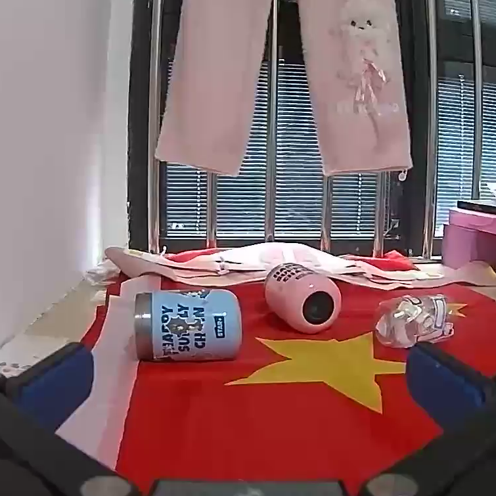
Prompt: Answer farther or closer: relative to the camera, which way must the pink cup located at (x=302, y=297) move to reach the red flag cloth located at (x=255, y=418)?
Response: closer

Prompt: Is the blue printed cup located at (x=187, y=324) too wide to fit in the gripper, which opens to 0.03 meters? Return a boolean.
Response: true

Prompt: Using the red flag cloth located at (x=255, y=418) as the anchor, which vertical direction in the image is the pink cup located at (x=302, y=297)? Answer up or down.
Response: up

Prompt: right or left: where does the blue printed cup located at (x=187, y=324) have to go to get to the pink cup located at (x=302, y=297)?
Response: right

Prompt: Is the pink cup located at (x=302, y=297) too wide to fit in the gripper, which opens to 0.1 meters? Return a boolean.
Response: false

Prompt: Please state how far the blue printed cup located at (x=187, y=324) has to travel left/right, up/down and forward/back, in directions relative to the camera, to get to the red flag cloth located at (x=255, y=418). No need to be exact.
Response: right: 0.07 meters, down: 0.06 meters, back: 0.10 meters

